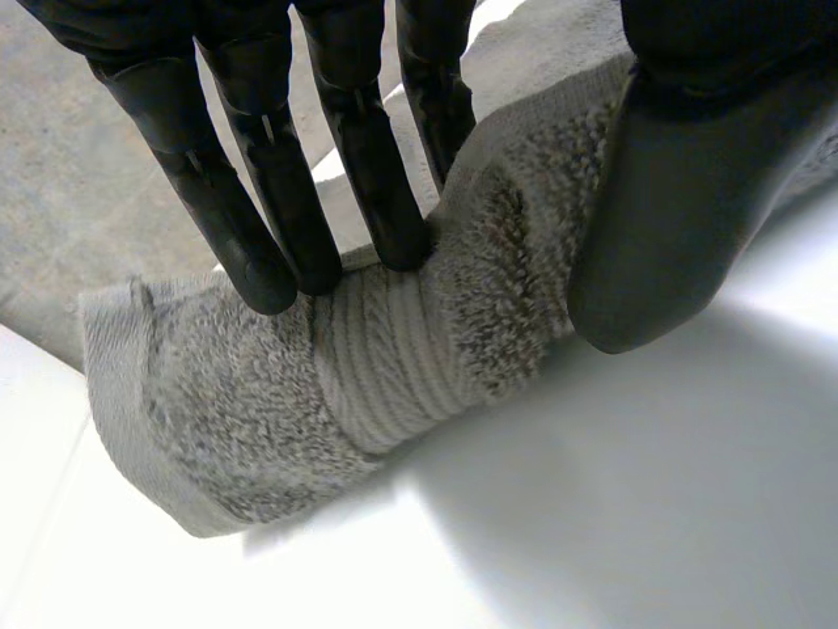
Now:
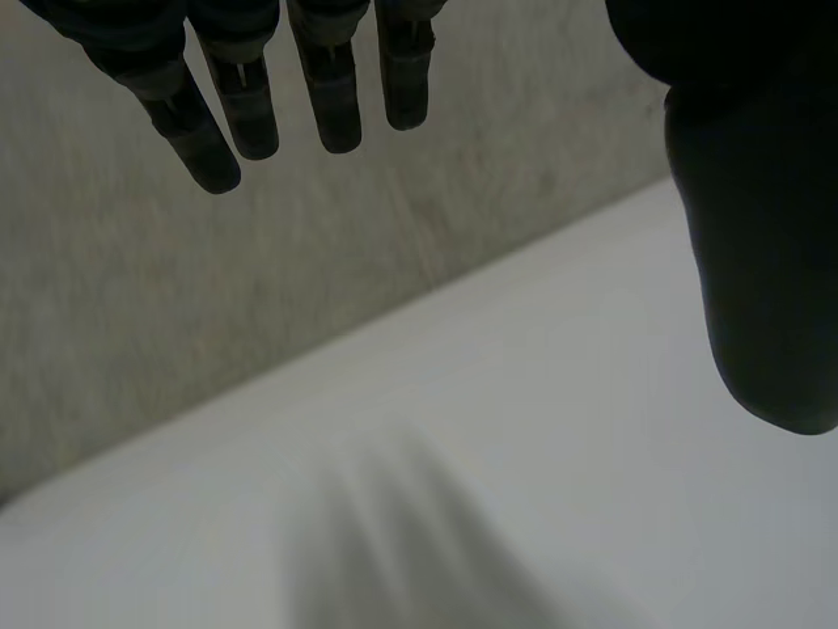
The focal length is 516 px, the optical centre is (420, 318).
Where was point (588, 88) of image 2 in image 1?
out of view
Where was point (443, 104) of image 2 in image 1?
out of view
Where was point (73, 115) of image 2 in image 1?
out of view
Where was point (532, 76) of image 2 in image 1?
out of view
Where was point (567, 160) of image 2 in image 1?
out of view
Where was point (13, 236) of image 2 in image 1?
out of view
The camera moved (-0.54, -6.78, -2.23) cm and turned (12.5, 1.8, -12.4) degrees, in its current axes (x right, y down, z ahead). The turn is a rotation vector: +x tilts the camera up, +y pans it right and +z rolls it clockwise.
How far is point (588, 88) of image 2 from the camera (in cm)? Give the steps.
Match in image 1: out of view, so can't triangulate
Estimated depth ≈ 74.5 cm
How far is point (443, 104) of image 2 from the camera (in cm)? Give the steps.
Match in image 1: out of view, so can't triangulate
Estimated depth ≈ 68.3 cm
